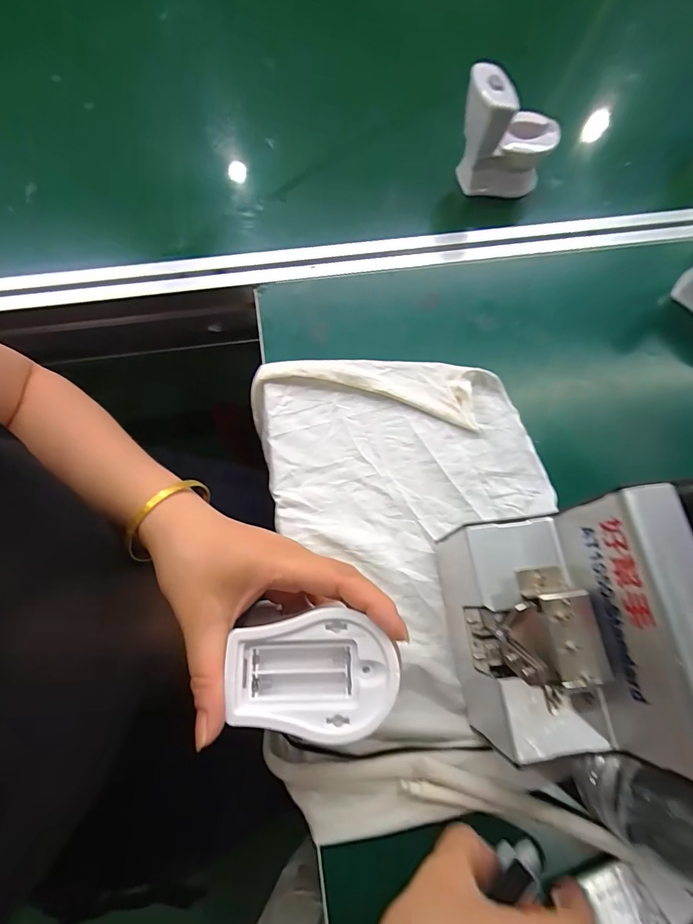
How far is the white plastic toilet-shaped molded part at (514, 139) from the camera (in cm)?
42.5
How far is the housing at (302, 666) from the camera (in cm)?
21.8
